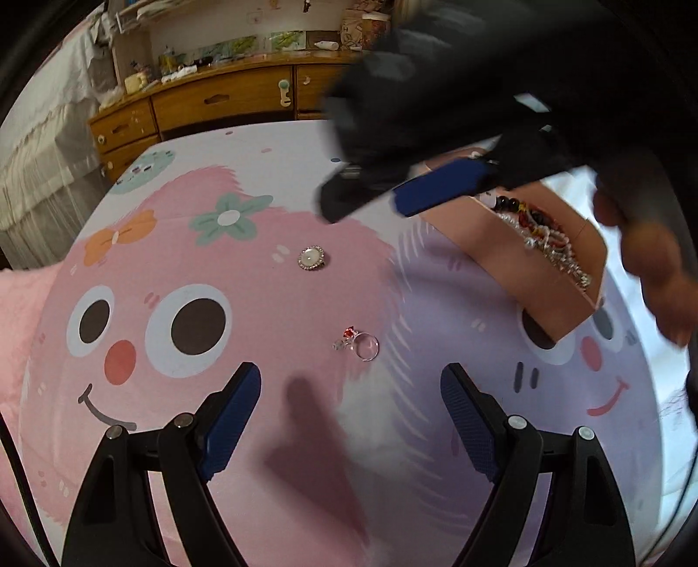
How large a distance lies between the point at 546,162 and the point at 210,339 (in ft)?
0.657

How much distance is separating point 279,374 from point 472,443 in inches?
4.11

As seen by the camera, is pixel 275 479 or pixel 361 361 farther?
pixel 361 361

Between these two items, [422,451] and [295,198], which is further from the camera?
[295,198]

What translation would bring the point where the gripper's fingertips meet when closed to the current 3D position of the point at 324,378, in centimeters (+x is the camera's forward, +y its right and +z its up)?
(1.2, -1.2, -1.1)

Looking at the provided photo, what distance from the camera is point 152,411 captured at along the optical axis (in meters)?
0.119

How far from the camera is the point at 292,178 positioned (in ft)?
0.814

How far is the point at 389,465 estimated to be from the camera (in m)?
0.117

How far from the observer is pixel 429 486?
110mm

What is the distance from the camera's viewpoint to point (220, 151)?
0.942ft

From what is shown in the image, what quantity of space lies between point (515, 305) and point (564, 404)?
0.087 m

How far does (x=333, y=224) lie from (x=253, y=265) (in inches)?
2.79

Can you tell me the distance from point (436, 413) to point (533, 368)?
0.082 meters

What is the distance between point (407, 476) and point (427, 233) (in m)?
0.177

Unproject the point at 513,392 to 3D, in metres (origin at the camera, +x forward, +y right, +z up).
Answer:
(0.139, 0.105, -0.061)

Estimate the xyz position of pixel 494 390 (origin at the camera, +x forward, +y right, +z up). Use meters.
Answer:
(0.141, 0.090, -0.058)

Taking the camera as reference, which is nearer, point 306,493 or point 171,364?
point 306,493

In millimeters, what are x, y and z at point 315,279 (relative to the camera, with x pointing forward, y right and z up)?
(179, -22, 11)

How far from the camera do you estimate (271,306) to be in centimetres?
16.5

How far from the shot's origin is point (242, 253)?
0.619 feet

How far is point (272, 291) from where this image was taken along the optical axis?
0.564 feet

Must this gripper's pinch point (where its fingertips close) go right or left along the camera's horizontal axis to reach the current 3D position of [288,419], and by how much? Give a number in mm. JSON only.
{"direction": "left", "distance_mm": 31}

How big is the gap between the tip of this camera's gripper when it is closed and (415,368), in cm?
4.4

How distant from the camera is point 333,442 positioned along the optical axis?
4.84 inches

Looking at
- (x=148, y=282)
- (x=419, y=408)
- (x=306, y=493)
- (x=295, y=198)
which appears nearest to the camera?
(x=306, y=493)

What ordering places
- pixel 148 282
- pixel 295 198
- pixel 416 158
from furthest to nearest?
pixel 295 198 → pixel 148 282 → pixel 416 158

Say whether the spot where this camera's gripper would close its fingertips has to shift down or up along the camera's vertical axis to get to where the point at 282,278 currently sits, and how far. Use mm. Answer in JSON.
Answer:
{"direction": "up", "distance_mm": 47}
